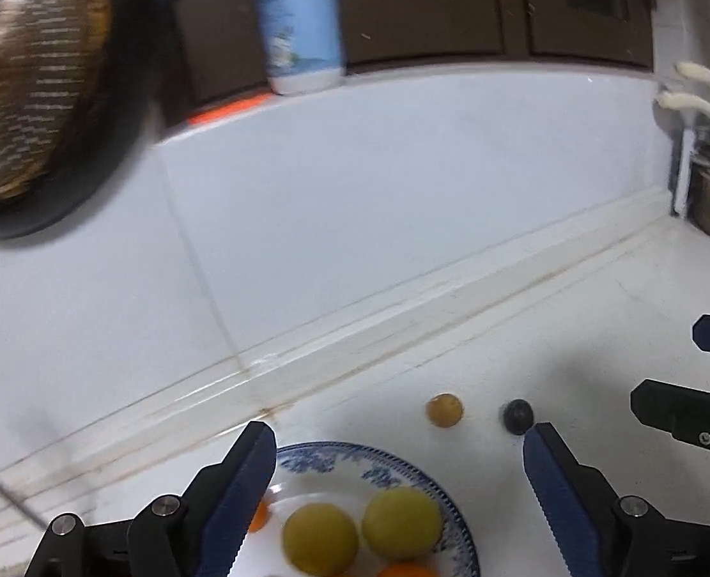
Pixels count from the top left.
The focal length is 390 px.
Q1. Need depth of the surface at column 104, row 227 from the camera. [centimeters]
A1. Roughly 23.6 centimeters

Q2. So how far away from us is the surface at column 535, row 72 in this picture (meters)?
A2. Roughly 0.322 meters

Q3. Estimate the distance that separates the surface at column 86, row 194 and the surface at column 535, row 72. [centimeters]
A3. Roughly 40.1 centimeters

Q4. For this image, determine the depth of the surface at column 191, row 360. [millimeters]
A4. Roughly 308 millimeters

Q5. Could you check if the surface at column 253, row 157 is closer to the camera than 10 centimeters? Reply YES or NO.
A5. NO

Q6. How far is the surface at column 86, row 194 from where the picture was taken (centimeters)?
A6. Roughly 21.3 centimeters

